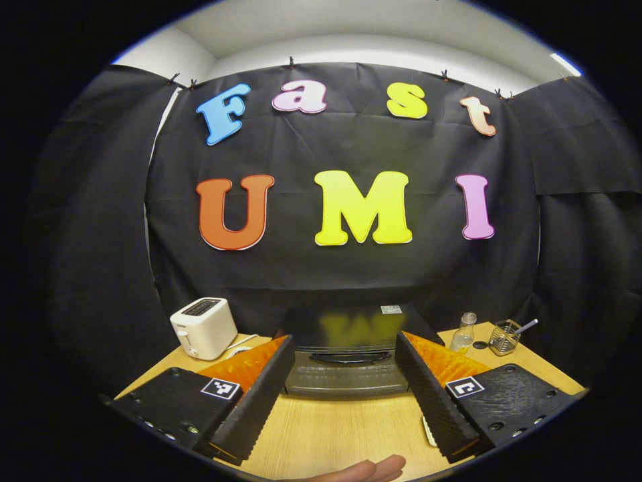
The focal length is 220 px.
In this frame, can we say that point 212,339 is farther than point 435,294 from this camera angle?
No

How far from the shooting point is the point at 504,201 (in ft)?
2.025

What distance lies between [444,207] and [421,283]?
1.081 ft

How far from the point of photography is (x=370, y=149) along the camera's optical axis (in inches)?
27.96

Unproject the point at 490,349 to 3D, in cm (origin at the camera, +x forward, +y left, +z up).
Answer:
(40.4, -49.1, -36.9)

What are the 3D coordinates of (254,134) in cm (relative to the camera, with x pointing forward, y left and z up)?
(69.9, 26.6, 45.7)

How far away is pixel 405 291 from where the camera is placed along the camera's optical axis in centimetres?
69.2

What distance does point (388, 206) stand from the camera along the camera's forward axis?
70.4cm

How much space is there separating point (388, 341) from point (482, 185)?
755 mm

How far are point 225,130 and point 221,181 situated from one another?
0.832 feet

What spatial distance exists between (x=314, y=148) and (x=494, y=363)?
97.3 cm

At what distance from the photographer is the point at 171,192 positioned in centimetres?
68.2

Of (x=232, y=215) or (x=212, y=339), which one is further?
(x=232, y=215)

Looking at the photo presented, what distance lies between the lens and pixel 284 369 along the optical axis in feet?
0.367

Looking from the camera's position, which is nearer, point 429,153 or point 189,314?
point 189,314

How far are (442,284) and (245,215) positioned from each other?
76.8cm

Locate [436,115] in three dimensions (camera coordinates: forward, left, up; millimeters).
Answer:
(673, -475, 627)

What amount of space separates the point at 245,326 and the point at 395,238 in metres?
0.671

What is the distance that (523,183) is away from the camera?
0.568 meters

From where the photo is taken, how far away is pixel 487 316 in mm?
638

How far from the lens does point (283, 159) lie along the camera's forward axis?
71.3 centimetres
